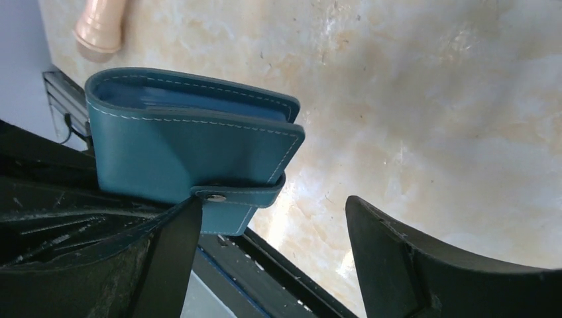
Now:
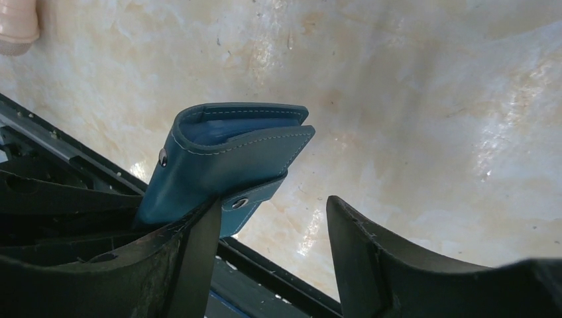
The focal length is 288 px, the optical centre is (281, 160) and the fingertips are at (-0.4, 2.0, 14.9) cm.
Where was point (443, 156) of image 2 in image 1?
[471, 177]
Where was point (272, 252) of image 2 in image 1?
[297, 258]
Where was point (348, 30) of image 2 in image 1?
[380, 47]
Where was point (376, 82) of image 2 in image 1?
[405, 98]
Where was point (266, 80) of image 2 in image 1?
[301, 92]
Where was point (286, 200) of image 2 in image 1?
[313, 207]
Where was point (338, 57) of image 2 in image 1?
[368, 72]
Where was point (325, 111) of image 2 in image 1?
[353, 124]
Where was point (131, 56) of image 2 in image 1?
[189, 66]
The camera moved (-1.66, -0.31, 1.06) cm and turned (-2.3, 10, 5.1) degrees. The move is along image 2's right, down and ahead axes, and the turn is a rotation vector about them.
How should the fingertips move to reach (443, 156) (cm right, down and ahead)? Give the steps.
In image 1: (471, 177)
Lens distortion: small
Corrected for the turn = (471, 177) rotated by (2.3, -10, -5.1) degrees = (406, 151)
Shift in x = 406 - 443 = -37 px
Pixels from centre = 406 - 281 = 125 px
Depth = (focal length * move right - pixels from centre * move ahead) / shift = (288 * (-1.66) - 125 * 1.06) / (-37) = (-478.08 - 132.5) / (-37) = -610.58 / (-37) = 16.5 cm
Right of the camera = (x - centre x) * depth / focal length = (443 - 281) * 16.5 / 288 = 9.3 cm
Down from the camera = (y - centre y) * depth / focal length = (156 - 160) * 16.5 / 288 = -0.2 cm
Offset = (right, down, depth) - fingertips = (9.3, -0.2, 16.5) - (-0.4, 2.0, 14.9) = (9.7, -2.2, 1.6) cm
Would closing now pinch that exact spot? no
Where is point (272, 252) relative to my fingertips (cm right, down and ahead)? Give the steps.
In image 1: (297, 258)
Lens distortion: small
Corrected for the turn = (297, 258) rotated by (2.3, -10, -5.1) degrees = (255, 246)
Shift in x = 255 - 272 = -17 px
Pixels from centre = 255 - 281 = -26 px
Depth = (focal length * move right - pixels from centre * move ahead) / shift = (288 * (-1.66) - (-26) * 1.06) / (-17) = (-478.08 - (-27.56)) / (-17) = -450.52 / (-17) = 26.5 cm
Right of the camera = (x - centre x) * depth / focal length = (272 - 281) * 26.5 / 288 = -0.8 cm
Down from the camera = (y - centre y) * depth / focal length = (252 - 160) * 26.5 / 288 = 8.5 cm
Offset = (right, down, depth) - fingertips = (-0.8, 8.5, 26.5) - (-0.4, 2.0, 14.9) = (-0.4, 6.5, 11.6) cm
Would closing now pinch that exact spot? no
